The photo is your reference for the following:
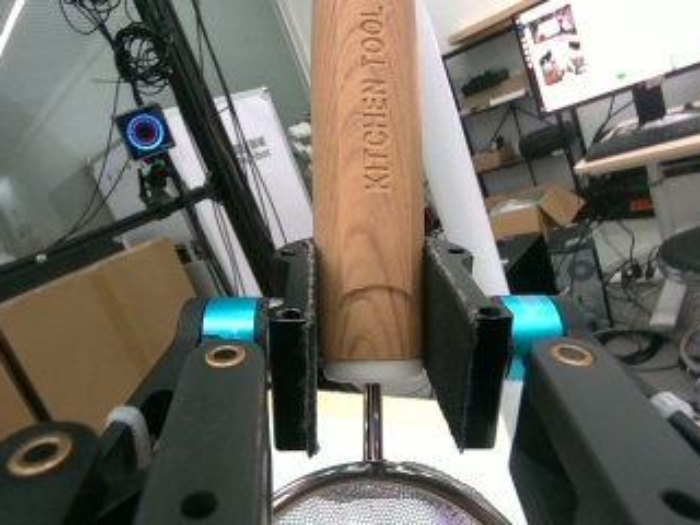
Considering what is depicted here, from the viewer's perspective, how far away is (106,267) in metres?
1.846

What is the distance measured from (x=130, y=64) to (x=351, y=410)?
1.142 m

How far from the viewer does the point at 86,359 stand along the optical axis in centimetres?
173.6

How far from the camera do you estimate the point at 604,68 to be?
57.67 inches

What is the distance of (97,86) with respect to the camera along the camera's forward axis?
7.304 ft

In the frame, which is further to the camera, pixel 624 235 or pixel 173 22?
pixel 624 235

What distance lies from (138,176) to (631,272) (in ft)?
5.889

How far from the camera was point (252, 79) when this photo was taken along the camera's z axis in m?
2.905

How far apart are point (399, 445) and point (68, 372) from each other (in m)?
1.597

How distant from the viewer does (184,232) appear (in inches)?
87.07

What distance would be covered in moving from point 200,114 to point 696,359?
4.941 feet

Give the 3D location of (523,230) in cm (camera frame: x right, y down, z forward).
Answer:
(85.3, -15.7, 240.6)

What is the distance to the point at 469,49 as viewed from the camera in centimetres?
298.1

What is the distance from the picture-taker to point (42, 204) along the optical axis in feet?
6.705

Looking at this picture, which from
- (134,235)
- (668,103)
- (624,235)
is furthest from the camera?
(624,235)

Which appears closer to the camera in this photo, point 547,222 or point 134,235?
point 134,235

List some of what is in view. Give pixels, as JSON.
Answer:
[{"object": "handle", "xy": [366, 173]}]

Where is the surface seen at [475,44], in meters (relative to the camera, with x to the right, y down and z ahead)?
(0.758, -1.324, 2.931)
